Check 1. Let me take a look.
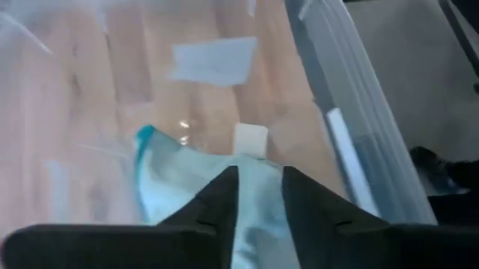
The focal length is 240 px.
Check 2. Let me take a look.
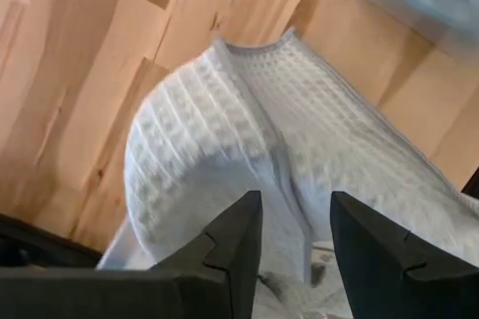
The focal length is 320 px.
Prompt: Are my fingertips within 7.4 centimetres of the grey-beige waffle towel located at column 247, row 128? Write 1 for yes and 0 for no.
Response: 1

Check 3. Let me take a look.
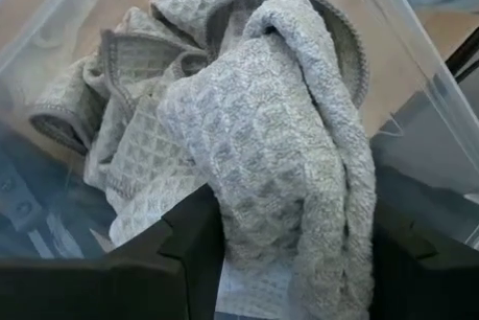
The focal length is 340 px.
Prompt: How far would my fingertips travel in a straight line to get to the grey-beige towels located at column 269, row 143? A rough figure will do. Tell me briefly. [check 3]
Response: 4 centimetres away.

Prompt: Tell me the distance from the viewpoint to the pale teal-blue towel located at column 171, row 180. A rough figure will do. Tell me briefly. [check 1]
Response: 23 centimetres or so.

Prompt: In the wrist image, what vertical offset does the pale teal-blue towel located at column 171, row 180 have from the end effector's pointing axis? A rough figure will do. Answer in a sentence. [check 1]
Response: Jog 6 centimetres down.

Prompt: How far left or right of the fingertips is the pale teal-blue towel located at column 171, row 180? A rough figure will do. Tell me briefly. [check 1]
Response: Roughly 8 centimetres to the left.

